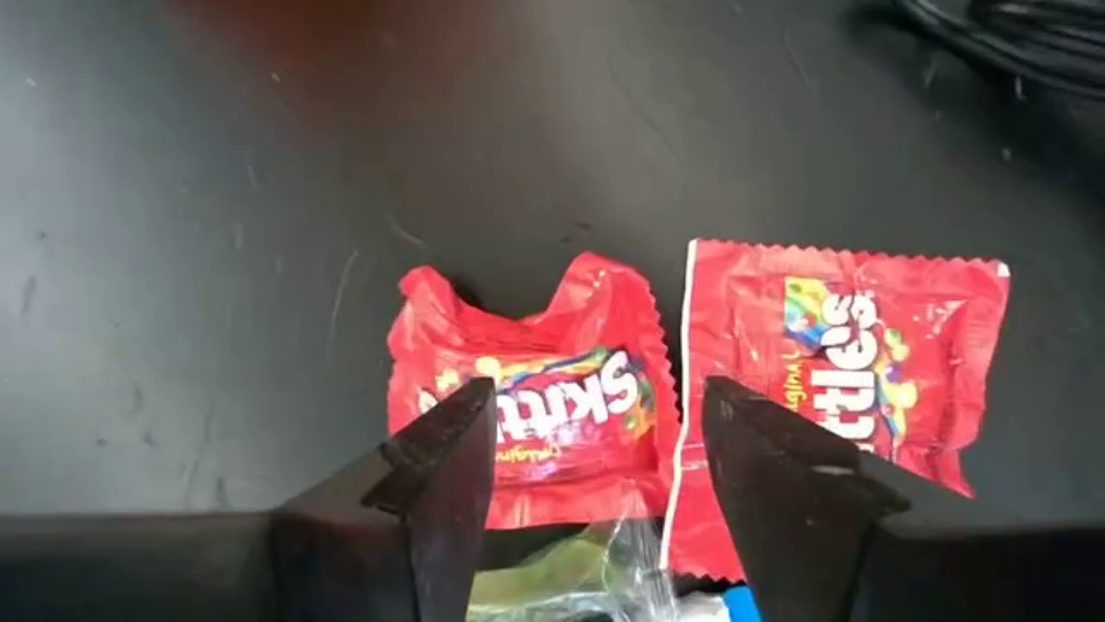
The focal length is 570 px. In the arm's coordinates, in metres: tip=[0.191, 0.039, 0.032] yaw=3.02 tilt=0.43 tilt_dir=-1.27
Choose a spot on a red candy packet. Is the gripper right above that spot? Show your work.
Red candy packet: at (574, 360)
Where the gripper would land: (615, 389)
Gap right in the picture: about -0.010 m
Gap up in the picture: about 0.007 m
Picture right, in the arm's axes = (cos(yaw), sin(yaw)) = (cos(3.02), sin(3.02)) = (-0.993, 0.121)
Picture up, in the arm's axes = (-sin(yaw), cos(yaw)) = (-0.121, -0.993)
Move = gap right * picture right + gap up * picture up = -0.010 * (-0.993, 0.121) + 0.007 * (-0.121, -0.993) = (0.009, -0.008) m
Goal = tip + move = (0.191, 0.039) + (0.009, -0.008) = (0.200, 0.031) m
Length of the move = sqrt(0.009^2 + (-0.008)^2) = 0.012 m
Lined up (within 0.02 m)? 0.012 < 0.02, so yes
